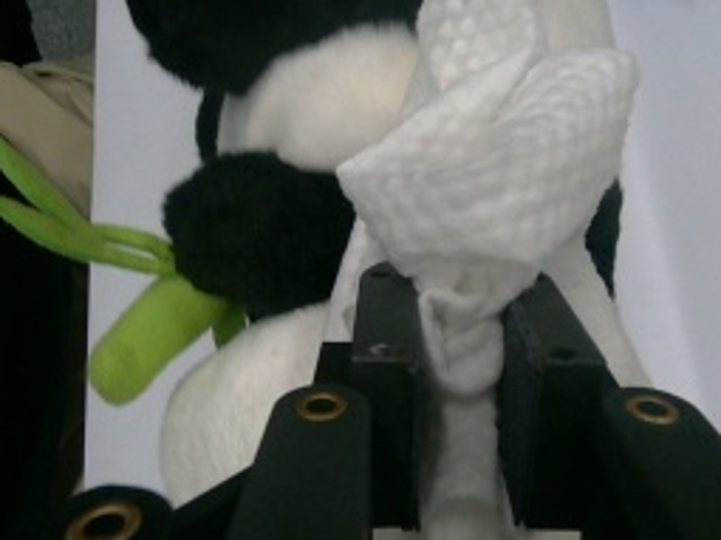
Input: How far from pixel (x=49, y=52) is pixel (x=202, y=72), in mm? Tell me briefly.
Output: 1127 mm
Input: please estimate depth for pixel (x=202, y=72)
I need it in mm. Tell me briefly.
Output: About 149 mm from the camera.
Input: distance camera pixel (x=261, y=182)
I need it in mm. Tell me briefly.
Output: Roughly 135 mm.
